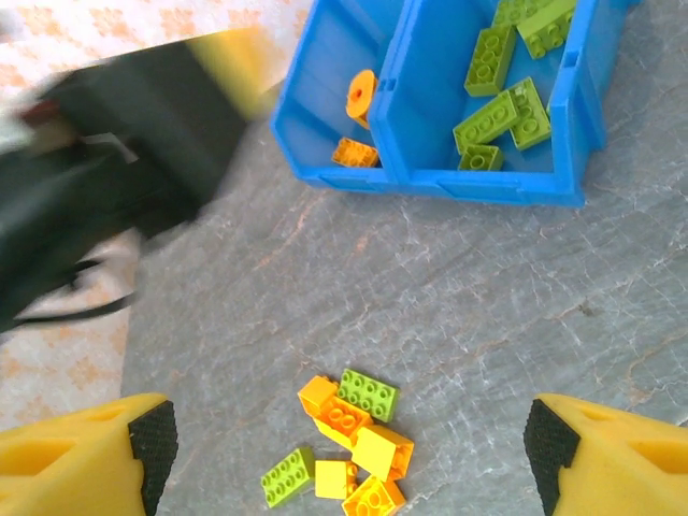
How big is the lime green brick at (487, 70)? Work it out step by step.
True span ≈ 7.1 cm
Edge pixels: (480, 96), (501, 27)
Apparent span = √((501 - 480)² + (96 - 27)²) = 72 px
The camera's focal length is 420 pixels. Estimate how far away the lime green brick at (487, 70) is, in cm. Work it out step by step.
Distance = focal length · true span / apparent span = 420 · 7.1 / 72 = 41.4 cm
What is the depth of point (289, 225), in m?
0.56
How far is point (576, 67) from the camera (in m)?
0.26
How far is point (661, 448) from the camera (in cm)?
7.0
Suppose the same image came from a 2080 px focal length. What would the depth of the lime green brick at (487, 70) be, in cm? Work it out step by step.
Distance = focal length · true span / apparent span = 2080 · 7.1 / 72 = 205.1 cm
